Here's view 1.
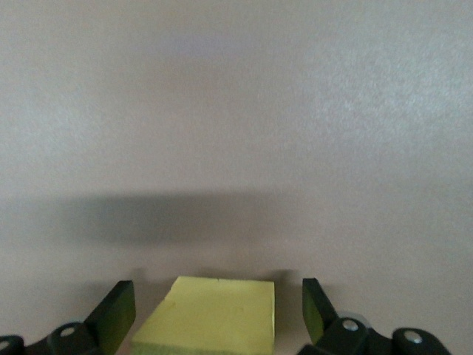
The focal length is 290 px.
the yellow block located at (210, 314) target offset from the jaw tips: left: 2mm; down: 0mm; back: 31mm
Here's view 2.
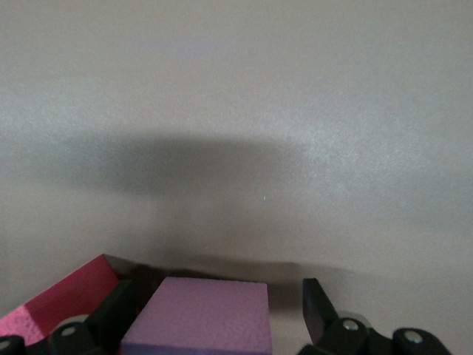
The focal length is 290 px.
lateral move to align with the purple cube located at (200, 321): left: 6mm
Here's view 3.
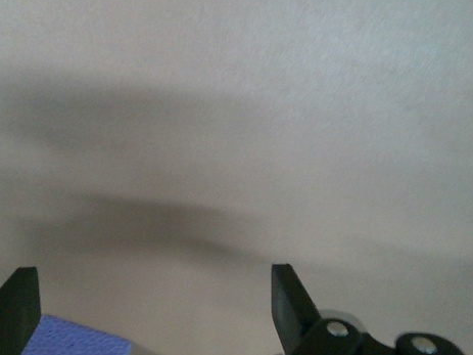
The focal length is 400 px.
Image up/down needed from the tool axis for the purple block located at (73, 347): down
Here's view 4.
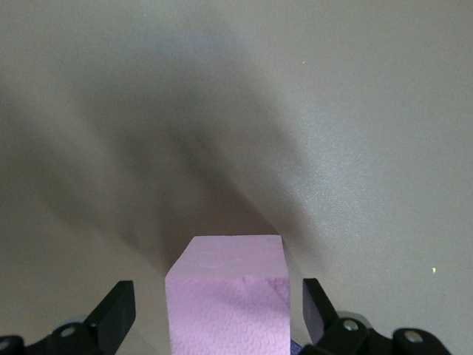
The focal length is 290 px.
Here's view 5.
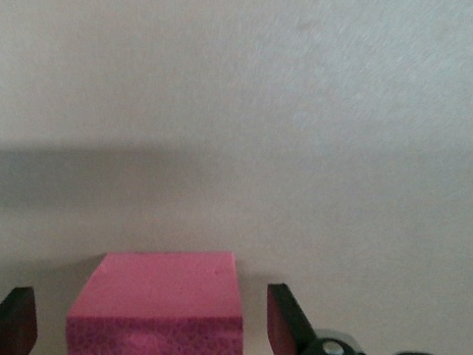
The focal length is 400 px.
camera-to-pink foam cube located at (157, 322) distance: 126mm
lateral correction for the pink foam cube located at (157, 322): right: 4mm
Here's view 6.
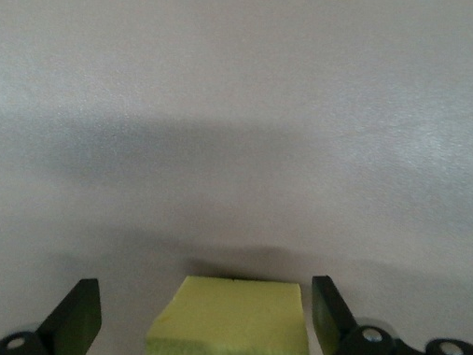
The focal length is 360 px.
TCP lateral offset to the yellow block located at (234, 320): right: 12mm
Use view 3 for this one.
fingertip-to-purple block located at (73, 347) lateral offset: left: 53mm
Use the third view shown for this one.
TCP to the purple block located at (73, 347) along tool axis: 59mm
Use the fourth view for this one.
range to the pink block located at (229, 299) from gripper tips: 31mm
